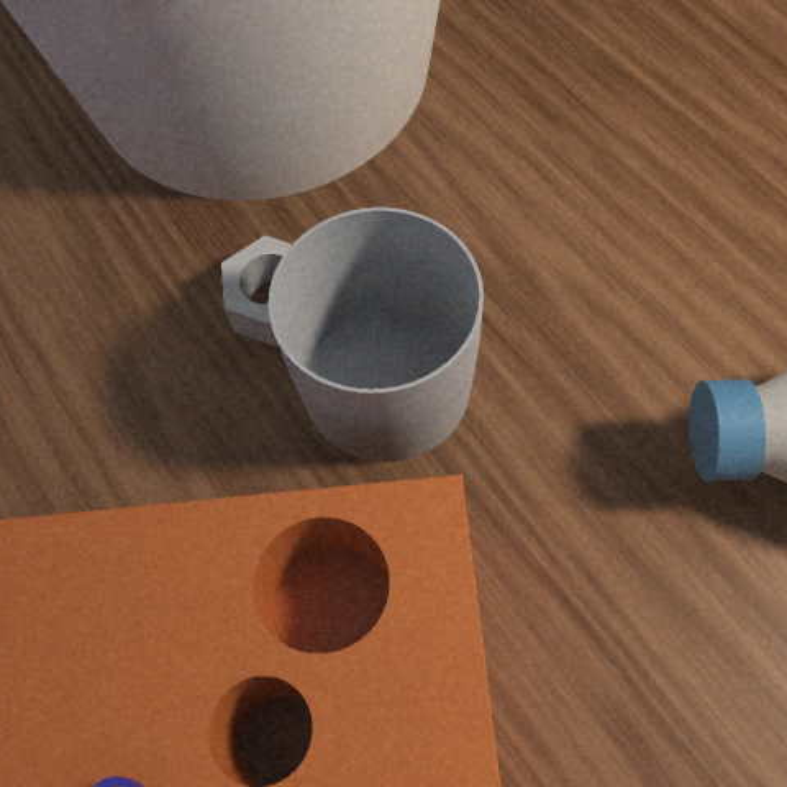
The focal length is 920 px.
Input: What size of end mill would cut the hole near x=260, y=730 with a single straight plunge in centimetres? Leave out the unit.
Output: 2.7
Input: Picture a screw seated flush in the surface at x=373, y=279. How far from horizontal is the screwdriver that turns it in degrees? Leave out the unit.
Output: 3
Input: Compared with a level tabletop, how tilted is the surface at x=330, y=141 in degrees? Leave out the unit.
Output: 82
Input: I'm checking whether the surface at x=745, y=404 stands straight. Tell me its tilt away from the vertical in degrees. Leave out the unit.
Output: 83
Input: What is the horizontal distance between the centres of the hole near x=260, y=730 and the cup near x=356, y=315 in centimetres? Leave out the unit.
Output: 12.0
